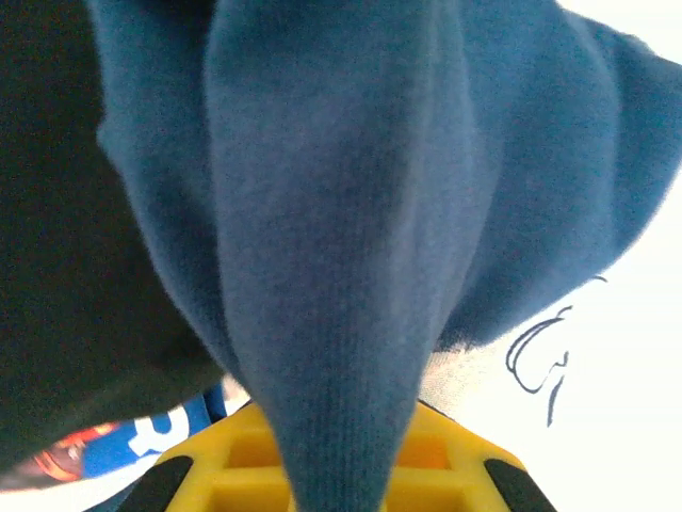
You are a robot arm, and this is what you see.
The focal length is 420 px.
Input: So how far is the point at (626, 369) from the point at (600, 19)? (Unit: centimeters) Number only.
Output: 13.7
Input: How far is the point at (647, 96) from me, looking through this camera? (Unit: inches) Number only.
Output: 5.2
